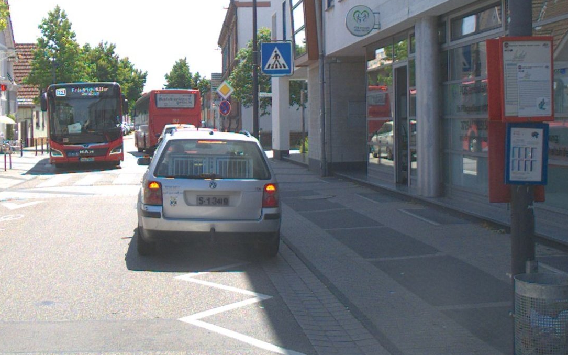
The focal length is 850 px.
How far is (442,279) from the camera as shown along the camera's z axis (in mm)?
8466

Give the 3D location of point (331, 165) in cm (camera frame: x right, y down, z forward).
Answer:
(129, -33, 2356)

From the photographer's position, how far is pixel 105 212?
49.4 feet

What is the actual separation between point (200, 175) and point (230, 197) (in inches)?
16.2

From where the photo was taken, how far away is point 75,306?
7.24 meters

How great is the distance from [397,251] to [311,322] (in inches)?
138

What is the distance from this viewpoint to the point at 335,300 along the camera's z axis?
25.2 feet

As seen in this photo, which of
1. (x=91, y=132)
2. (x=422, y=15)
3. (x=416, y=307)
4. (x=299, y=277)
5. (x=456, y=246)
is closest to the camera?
(x=416, y=307)

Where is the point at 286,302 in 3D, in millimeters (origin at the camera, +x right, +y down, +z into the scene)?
(17, 1052, 7583)

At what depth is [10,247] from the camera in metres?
10.9

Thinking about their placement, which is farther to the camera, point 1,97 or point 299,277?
point 1,97

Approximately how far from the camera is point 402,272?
29.5 feet

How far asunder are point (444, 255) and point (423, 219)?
123 inches

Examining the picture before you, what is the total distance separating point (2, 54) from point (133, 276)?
4530 centimetres

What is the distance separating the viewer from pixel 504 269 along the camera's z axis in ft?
28.4

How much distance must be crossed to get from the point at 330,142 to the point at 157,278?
50.1 feet

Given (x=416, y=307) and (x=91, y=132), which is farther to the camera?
(x=91, y=132)

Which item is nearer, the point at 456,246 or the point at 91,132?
the point at 456,246

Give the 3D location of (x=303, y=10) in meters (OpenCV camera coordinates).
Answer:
(0.55, -4.42, 23.47)

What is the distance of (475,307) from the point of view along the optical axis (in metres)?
7.24

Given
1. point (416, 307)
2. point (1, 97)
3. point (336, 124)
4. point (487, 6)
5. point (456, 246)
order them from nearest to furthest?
point (416, 307) → point (456, 246) → point (487, 6) → point (336, 124) → point (1, 97)

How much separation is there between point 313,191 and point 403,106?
12.3 feet

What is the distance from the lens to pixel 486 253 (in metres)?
9.60
